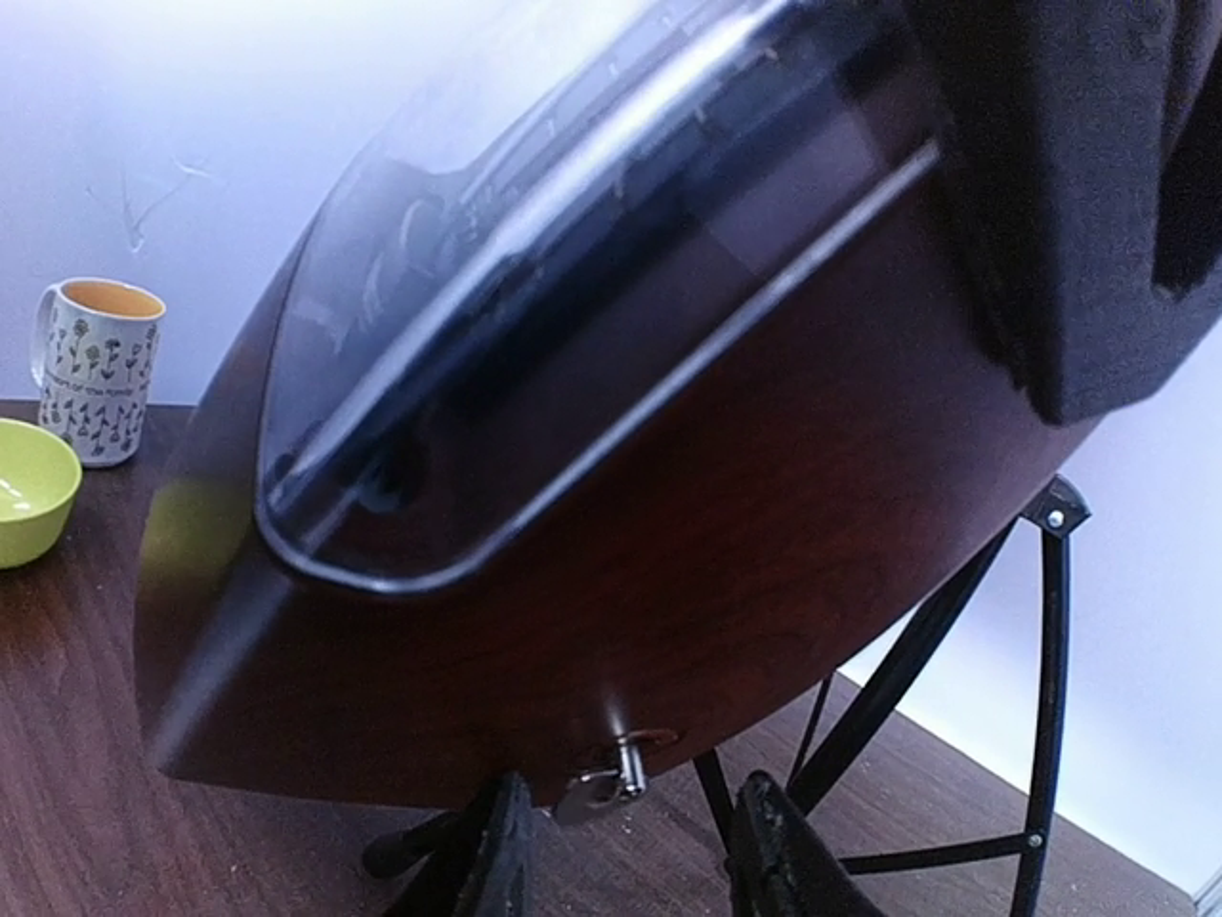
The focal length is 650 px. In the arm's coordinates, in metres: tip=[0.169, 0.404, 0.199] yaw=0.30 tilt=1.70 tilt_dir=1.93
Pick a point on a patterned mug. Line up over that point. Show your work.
Patterned mug: pixel (96, 329)
Going straight down, the gripper lands at: (631, 801)
Error right in the image ≈ -0.348 m
Error up in the image ≈ 0.259 m
Image right, in the arm's axes = (cos(yaw), sin(yaw)) = (cos(0.30), sin(0.30)) = (0.955, 0.296)
Image up, in the arm's axes = (-sin(yaw), cos(yaw)) = (-0.296, 0.955)
Move = error right × image right + error up × image up = -0.348 × (0.955, 0.296) + 0.259 × (-0.296, 0.955) = (-0.409, 0.144) m
New position = tip + move = (0.169, 0.404) + (-0.409, 0.144) = (-0.240, 0.548) m
Distance to move = √((-0.409)² + 0.144²) = 0.434 m
Lined up to begin with (within 0.02 m)? 0.434 ≥ 0.02, so no
